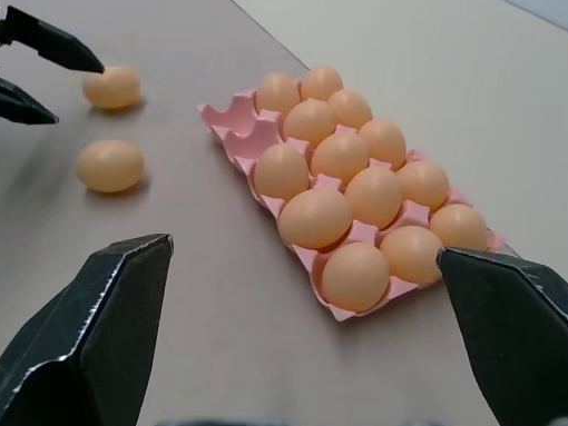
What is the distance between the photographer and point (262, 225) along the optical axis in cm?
32.9

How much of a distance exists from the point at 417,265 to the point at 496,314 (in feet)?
0.618

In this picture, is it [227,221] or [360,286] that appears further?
[227,221]

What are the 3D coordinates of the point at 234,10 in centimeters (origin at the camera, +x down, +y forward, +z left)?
(-26.9, 58.7, 6.6)

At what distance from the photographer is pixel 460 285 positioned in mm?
95

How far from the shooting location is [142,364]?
7.7cm

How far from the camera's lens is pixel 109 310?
63mm

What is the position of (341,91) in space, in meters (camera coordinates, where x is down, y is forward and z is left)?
(-0.103, 0.376, -0.049)

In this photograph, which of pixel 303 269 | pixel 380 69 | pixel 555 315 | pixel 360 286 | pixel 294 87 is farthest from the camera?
pixel 380 69

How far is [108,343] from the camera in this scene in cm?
6.3

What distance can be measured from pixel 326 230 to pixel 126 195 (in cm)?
16.1

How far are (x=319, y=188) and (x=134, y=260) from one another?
0.738 feet

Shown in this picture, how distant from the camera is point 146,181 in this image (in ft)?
1.135

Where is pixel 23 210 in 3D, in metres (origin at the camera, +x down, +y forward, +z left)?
(-0.002, 0.313, 0.188)

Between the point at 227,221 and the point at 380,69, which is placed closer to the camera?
the point at 227,221

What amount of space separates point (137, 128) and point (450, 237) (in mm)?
278

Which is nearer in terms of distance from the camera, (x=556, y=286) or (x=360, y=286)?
(x=556, y=286)

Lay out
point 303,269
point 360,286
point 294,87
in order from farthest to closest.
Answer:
point 294,87 → point 303,269 → point 360,286

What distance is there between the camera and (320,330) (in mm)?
269

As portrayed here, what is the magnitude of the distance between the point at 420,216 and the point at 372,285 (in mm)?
75

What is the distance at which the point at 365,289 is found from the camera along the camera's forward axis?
0.248 metres

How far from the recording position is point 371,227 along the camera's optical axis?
0.286 m

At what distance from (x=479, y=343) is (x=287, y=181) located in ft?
0.737
